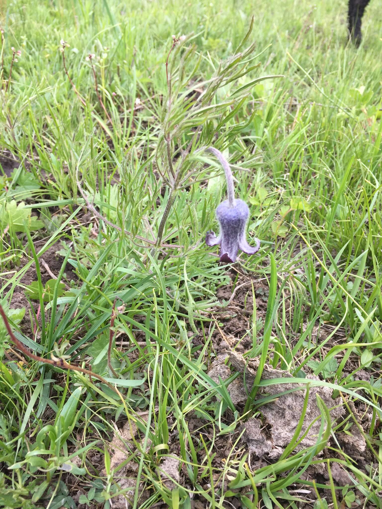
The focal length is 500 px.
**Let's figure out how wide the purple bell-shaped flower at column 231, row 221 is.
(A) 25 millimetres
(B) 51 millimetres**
(A) 25 millimetres

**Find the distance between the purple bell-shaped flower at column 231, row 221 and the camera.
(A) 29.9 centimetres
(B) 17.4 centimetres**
(A) 29.9 centimetres

